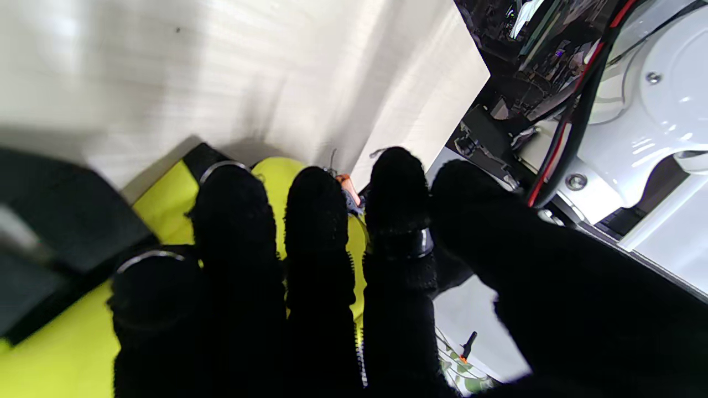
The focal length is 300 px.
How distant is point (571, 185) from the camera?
194mm

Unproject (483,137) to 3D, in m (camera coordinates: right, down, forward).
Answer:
(0.107, -0.046, 0.228)

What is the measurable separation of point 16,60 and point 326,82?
0.141 metres

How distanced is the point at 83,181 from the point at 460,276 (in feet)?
0.774

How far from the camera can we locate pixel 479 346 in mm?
988

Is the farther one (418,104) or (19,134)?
(418,104)

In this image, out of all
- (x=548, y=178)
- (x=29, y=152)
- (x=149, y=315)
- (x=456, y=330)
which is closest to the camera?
(x=149, y=315)

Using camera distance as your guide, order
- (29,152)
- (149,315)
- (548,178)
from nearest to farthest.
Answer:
(149,315) < (29,152) < (548,178)

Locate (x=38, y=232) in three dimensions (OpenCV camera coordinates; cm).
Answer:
(-10.0, 1.1, 9.8)

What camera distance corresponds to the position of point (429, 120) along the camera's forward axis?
45.6 centimetres

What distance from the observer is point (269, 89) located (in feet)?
0.507

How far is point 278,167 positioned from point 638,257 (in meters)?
1.041

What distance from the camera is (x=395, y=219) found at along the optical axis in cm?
9.2

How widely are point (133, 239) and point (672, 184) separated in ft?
3.718

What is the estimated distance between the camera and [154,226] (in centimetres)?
13.1

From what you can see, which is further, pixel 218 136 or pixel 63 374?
pixel 218 136

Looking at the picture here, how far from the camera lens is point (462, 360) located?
926mm

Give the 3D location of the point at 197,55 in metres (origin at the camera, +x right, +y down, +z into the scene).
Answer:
(-0.055, -0.054, 0.114)

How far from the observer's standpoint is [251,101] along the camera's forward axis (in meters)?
0.149

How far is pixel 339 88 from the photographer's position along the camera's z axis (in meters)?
0.207

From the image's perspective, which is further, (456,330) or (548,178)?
(456,330)

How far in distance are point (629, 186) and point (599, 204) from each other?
1.9 cm

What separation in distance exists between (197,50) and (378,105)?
0.606ft
